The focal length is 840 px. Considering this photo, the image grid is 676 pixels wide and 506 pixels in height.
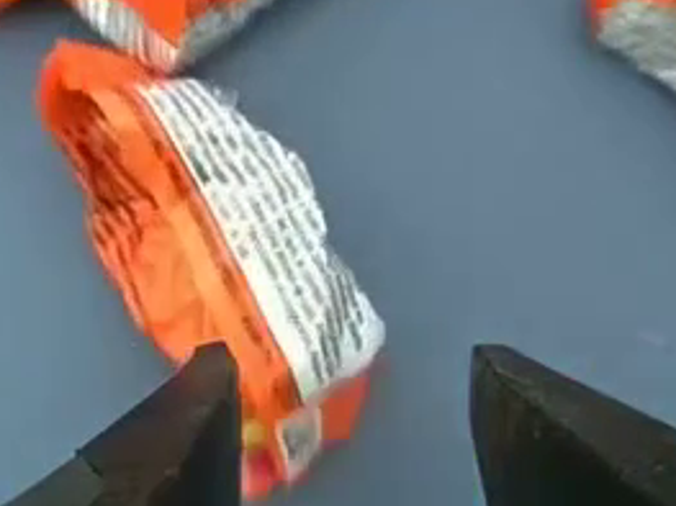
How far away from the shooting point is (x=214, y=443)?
0.088m

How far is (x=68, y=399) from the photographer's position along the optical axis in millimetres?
136

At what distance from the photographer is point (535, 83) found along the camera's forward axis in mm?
159

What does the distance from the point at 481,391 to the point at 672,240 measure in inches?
2.58

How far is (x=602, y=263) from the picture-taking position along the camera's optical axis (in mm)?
147

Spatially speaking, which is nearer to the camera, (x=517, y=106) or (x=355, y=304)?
(x=355, y=304)

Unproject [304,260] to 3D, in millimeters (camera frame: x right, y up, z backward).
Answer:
(-5, -1, -127)

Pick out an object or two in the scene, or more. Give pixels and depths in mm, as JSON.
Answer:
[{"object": "orange-wrapped candy", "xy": [214, 270], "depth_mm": 125}]

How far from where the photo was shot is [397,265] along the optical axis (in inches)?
5.75

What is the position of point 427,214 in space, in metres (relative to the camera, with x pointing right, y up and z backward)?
(0.016, 0.007, -0.150)

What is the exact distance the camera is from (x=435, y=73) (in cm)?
16.0

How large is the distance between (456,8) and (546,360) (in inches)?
2.77

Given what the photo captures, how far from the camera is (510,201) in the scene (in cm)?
15.1

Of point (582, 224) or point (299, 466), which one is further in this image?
point (582, 224)

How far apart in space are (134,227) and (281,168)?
0.99 inches

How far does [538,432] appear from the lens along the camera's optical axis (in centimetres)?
8.4

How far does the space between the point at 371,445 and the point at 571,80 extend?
7.8 centimetres
